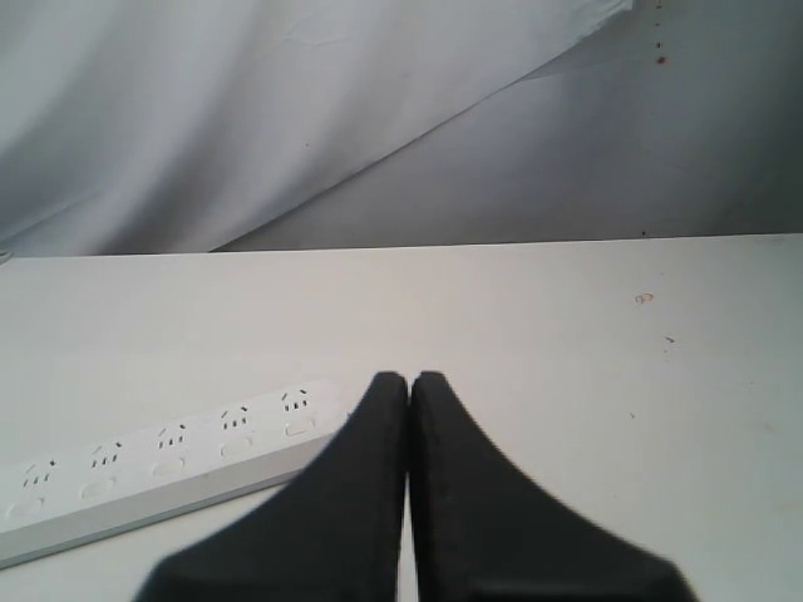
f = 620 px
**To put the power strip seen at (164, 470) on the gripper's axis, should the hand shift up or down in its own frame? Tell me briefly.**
You'd move down.

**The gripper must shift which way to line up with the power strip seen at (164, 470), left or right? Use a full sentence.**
To grasp the power strip seen at (164, 470), the jaws have to slide left.

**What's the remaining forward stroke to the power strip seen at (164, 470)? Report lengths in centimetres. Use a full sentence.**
Only counting the approach direction, the power strip seen at (164, 470) is forward of the fingertip plane by 22.8 cm.

